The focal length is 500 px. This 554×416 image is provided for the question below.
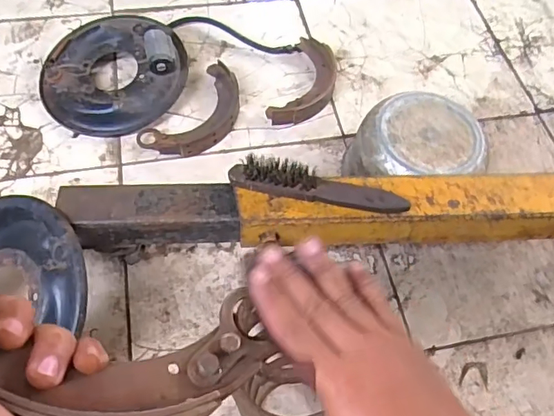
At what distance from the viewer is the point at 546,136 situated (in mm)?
951

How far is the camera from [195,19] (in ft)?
3.478

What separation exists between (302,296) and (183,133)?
2.070ft

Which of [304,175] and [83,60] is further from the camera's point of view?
[83,60]

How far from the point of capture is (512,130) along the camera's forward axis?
954mm

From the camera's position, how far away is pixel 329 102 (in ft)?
3.131

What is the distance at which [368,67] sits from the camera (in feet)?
3.328

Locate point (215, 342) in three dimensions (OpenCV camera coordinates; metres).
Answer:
(-0.035, 0.076, 0.286)

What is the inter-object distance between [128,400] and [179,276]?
515 millimetres

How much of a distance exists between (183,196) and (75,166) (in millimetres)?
309

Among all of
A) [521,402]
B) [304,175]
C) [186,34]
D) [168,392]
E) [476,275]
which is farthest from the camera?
[186,34]

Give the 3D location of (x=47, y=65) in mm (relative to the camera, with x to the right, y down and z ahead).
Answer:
(-424, -262, 930)

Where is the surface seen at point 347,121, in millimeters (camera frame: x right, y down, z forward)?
(131, -159, 932)

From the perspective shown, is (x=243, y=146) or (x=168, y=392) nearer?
(x=168, y=392)

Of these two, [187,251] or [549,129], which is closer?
[187,251]

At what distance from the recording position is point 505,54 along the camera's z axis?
1.042m

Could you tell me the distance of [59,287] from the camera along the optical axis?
61.4 cm

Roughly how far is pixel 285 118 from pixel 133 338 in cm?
45.2

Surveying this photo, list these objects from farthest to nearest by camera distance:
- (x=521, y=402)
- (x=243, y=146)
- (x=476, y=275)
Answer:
1. (x=243, y=146)
2. (x=476, y=275)
3. (x=521, y=402)

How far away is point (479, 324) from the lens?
763mm

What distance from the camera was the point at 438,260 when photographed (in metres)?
0.816

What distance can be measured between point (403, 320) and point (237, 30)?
0.667m

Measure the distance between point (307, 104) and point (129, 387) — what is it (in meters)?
0.727
